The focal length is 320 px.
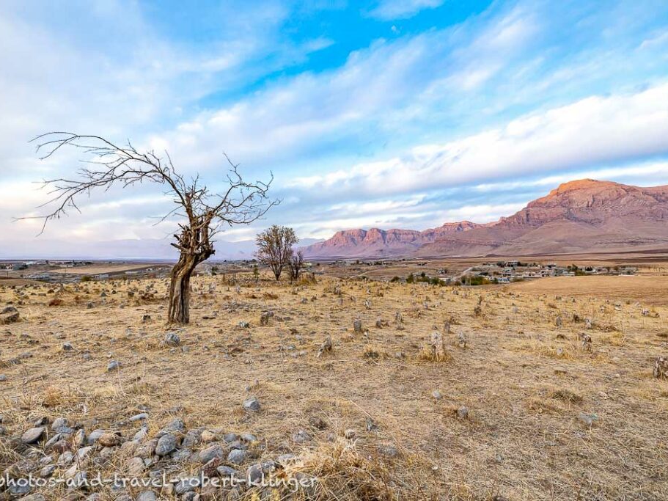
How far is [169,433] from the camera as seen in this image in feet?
10.4

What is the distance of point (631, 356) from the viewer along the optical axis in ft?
22.0

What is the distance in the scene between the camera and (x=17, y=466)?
9.09 ft

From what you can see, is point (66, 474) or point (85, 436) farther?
point (85, 436)

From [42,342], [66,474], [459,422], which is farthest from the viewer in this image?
[42,342]

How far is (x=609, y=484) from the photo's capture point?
2.85m

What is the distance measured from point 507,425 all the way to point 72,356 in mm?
7380

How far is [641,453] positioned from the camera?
331cm

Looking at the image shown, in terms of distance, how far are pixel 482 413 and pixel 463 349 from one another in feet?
10.0

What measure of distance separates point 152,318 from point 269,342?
4619 millimetres

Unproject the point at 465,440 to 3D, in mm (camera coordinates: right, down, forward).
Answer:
(1415, 2060, 3497)

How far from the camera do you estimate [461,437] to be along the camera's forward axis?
11.6 feet

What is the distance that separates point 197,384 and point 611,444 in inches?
205

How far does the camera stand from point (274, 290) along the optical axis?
18.7 meters

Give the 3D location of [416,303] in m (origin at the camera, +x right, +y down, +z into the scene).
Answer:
(3.60, 2.36, 14.23)

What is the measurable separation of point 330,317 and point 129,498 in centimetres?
825

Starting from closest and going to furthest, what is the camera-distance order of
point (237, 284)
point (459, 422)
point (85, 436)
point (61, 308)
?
1. point (85, 436)
2. point (459, 422)
3. point (61, 308)
4. point (237, 284)

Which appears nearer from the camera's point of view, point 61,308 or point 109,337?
point 109,337

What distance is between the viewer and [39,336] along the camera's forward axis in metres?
7.49

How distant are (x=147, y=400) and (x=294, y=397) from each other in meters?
1.88

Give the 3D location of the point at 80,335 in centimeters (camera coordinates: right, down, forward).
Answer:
(-603, 204, 768)

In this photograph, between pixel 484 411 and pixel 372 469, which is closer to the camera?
pixel 372 469

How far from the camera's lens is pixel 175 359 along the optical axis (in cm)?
608
